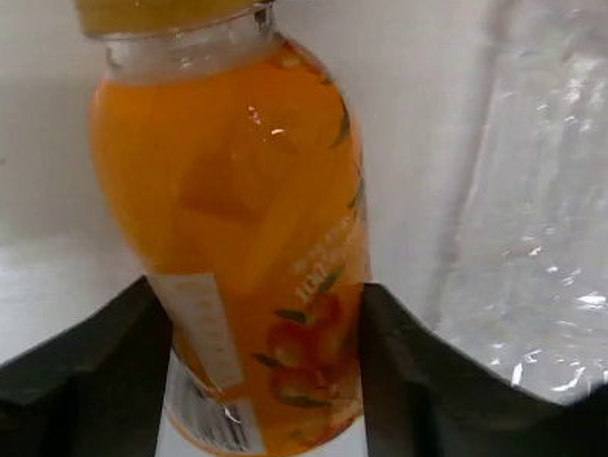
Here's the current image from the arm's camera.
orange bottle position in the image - (236, 218)
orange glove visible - Nope
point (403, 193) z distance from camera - 7.7 inches
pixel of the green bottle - No green bottle in view
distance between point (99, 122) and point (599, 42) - 6.7 inches
